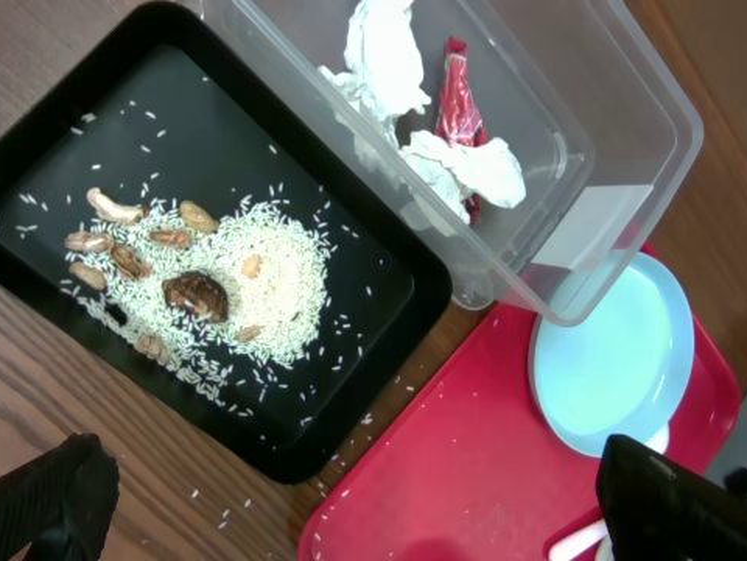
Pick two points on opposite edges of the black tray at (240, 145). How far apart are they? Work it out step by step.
True size ≈ 27.3 cm
Edge pixels: (41, 101), (364, 410)
Size in pixels = √((364 − 41)² + (410 − 101)²) = 447 px
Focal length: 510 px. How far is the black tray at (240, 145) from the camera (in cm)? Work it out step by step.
Distance = focal length × true size / size in pixels = 510 × 27.3 / 447 = 31.1 cm
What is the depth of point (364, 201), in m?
0.35
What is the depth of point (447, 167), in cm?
35.9
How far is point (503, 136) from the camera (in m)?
0.41
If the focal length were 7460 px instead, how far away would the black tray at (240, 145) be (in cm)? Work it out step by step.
Distance = focal length × true size / size in pixels = 7460 × 27.3 / 447 = 455.6 cm
